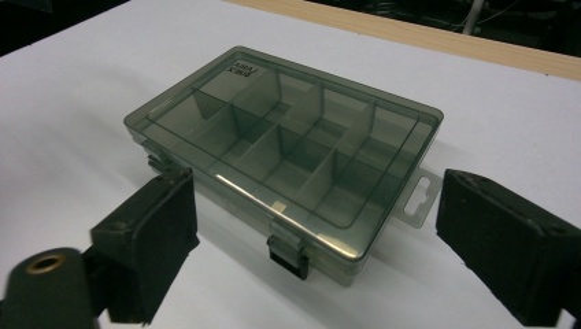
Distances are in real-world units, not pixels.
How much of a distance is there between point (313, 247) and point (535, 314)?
0.336 feet

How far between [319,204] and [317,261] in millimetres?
51

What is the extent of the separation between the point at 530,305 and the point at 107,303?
0.090 m

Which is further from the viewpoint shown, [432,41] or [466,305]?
[432,41]

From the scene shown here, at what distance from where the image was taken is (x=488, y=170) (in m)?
0.227

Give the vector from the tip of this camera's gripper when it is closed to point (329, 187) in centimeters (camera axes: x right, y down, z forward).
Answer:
(2.1, 0.8, 10.7)

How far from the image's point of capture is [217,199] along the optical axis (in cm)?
21.7

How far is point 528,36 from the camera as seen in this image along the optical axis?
4.772ft

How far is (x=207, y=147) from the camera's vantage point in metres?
0.236

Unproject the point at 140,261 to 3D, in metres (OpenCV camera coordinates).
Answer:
(-0.031, 0.020, 0.062)

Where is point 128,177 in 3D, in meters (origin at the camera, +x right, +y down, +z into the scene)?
(-0.138, 0.011, 0.254)

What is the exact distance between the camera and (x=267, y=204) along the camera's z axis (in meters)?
0.167

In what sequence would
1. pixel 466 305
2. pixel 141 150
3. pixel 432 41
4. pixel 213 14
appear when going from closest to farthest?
1. pixel 466 305
2. pixel 141 150
3. pixel 432 41
4. pixel 213 14

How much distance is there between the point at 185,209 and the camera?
0.083m

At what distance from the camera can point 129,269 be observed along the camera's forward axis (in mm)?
61

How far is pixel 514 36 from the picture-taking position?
146.4 centimetres

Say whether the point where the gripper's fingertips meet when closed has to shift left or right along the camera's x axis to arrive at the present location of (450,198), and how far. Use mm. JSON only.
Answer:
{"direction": "right", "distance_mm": 39}

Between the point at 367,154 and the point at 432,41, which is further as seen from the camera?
the point at 432,41

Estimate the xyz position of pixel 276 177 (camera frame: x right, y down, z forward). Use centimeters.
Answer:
(-1.0, 1.0, 23.7)

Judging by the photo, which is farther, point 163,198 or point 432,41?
point 432,41

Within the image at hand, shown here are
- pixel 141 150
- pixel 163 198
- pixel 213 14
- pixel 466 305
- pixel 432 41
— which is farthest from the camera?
pixel 213 14

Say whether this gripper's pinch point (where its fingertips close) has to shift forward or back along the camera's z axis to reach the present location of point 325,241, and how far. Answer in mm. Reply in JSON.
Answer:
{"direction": "forward", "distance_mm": 38}

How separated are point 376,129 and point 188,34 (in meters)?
0.310

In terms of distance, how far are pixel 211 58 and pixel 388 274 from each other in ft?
1.038

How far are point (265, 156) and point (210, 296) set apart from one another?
10.2cm

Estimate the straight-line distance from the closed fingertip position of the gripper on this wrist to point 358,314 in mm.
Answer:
103

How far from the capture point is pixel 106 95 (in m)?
0.336
